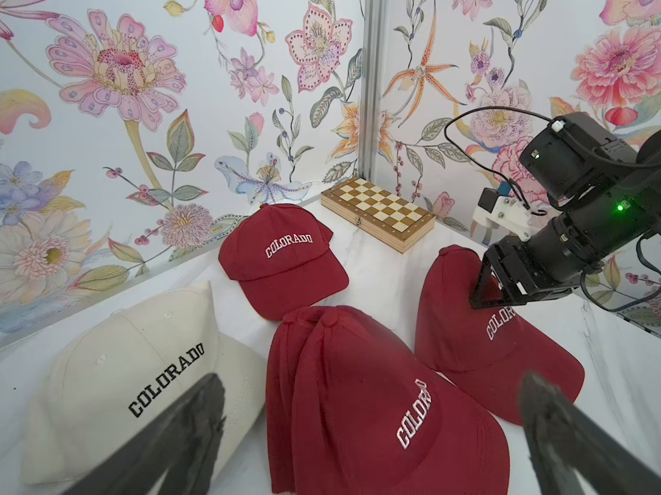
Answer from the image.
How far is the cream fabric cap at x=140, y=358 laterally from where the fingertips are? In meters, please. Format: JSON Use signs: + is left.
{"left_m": 0.24}
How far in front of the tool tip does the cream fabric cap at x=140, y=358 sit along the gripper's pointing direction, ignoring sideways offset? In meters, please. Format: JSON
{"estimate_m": 0.15}
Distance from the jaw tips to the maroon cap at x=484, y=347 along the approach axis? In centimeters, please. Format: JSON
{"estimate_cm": 20}
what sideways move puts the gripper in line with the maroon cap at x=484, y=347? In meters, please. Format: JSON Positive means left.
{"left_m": -0.14}
